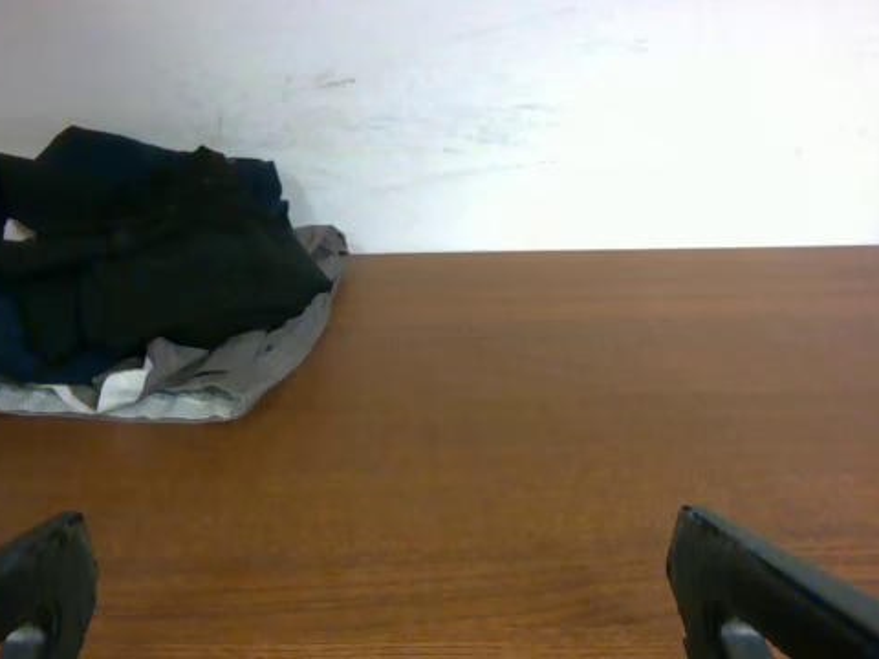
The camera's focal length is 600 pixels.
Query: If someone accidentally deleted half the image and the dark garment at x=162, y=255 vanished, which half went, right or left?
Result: Left.
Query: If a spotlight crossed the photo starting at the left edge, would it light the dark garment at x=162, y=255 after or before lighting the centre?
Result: Before.
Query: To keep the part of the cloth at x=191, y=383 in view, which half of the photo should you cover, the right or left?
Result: Right.
